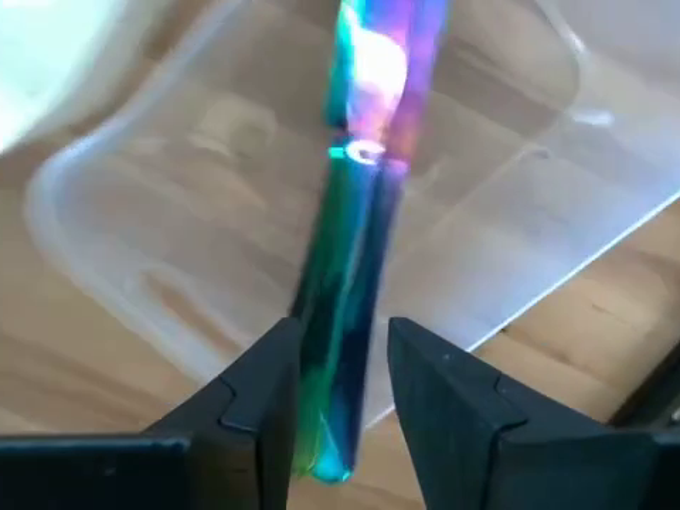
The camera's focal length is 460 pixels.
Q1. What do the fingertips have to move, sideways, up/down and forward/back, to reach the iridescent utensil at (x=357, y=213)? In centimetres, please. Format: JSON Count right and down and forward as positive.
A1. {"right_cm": 0.6, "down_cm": -1.5, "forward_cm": 5.2}

